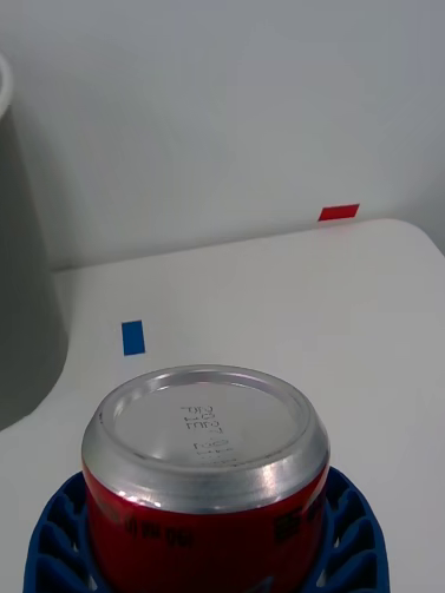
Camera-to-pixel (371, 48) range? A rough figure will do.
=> ~15 inches
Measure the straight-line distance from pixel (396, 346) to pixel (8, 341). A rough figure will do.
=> ~13 inches
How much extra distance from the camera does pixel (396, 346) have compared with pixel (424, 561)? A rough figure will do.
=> ~5 inches
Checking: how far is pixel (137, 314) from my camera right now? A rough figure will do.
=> ~17 inches
